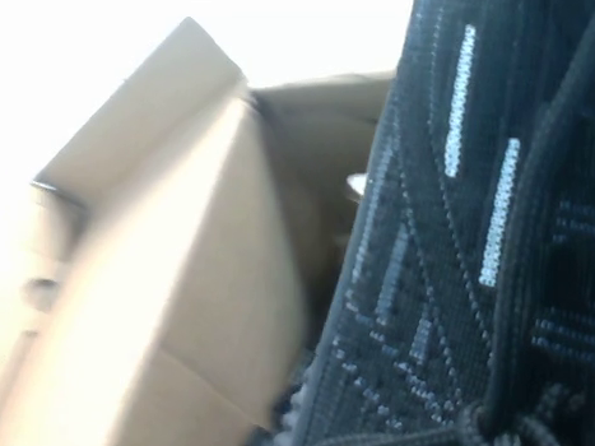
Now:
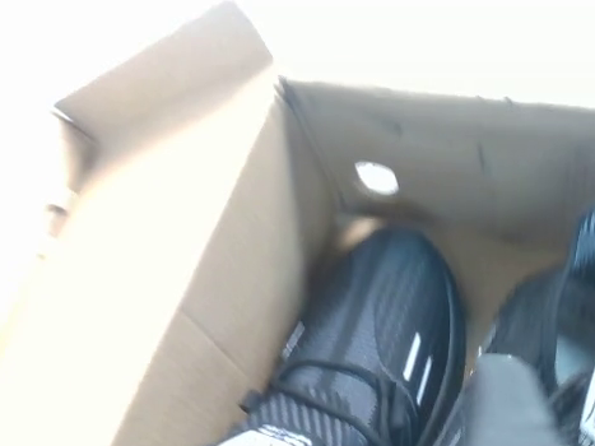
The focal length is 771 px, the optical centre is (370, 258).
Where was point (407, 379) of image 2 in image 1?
hidden
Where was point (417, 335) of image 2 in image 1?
hidden
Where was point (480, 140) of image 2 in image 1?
hidden
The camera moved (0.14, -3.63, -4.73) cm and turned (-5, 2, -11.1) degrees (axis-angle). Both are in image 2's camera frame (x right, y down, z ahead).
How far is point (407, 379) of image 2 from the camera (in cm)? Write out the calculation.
Match in image 1: hidden, so can't triangulate
Estimated depth ≈ 38.7 cm
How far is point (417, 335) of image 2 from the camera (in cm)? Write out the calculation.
Match in image 1: hidden, so can't triangulate
Estimated depth ≈ 40.2 cm
